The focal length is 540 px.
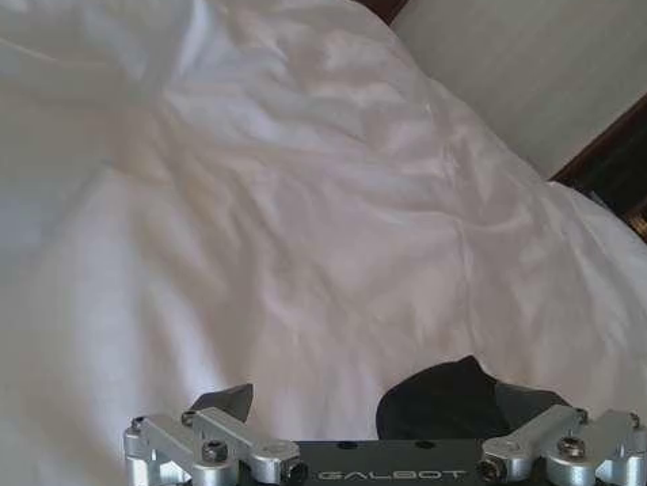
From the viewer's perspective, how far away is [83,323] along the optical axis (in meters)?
0.223

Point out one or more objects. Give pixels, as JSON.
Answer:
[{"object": "dark shirt", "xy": [446, 402]}]

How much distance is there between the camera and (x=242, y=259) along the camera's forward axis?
325 mm

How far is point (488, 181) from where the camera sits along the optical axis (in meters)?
0.897

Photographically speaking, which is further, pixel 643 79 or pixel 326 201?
pixel 643 79

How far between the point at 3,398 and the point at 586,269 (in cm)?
96.3

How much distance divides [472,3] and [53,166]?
3228mm

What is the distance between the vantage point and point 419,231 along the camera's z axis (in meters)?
0.513

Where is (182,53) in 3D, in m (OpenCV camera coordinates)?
(-0.115, -0.154, 0.450)

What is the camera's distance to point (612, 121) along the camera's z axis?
3321 millimetres

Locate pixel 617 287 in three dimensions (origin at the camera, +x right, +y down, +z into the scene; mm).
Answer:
(543, 82, 955)

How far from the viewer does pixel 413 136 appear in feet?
2.440

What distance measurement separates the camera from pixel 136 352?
0.225m

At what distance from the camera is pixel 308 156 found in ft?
1.617

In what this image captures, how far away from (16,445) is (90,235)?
112mm

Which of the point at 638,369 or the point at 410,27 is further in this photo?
the point at 410,27

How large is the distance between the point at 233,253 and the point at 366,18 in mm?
1007

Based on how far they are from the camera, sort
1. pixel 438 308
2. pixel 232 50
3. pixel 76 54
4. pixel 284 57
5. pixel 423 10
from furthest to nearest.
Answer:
pixel 423 10, pixel 284 57, pixel 232 50, pixel 438 308, pixel 76 54
